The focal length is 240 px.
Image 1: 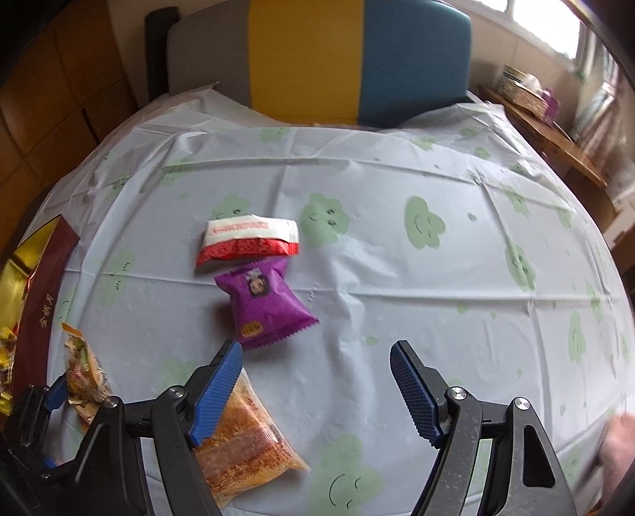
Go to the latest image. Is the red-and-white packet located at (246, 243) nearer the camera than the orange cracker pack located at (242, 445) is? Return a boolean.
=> false
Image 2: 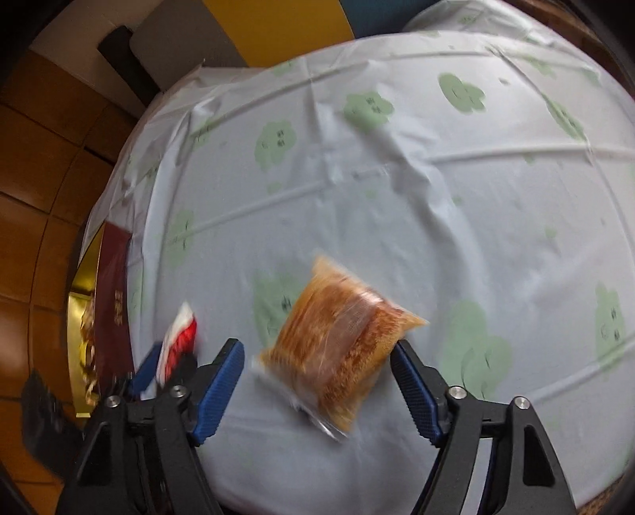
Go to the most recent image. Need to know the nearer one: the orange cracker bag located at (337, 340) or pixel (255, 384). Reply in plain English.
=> That's the orange cracker bag located at (337, 340).
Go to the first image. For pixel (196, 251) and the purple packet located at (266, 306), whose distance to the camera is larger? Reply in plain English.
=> Pixel (196, 251) is farther.
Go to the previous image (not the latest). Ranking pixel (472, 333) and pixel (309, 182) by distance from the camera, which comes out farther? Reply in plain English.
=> My answer is pixel (309, 182).
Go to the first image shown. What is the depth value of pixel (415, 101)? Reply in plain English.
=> The depth is 598 mm.
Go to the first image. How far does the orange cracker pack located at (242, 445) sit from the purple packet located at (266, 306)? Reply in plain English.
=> I'd say 87 mm.
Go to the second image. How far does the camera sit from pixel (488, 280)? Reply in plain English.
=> About 117 mm from the camera.
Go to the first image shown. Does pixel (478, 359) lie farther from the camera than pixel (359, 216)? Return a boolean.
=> false
